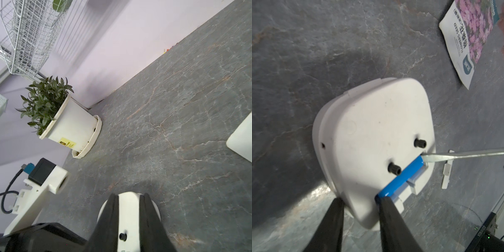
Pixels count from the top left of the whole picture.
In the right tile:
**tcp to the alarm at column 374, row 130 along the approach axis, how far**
approximately 1.3 cm

